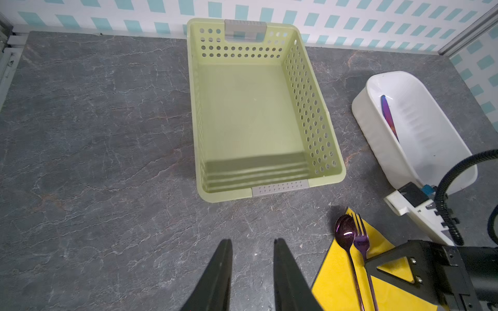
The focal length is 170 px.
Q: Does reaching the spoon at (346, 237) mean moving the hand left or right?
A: right
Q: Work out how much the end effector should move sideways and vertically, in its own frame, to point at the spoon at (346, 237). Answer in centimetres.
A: right 16.0, down 16.5
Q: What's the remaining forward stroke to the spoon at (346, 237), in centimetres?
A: 13.6
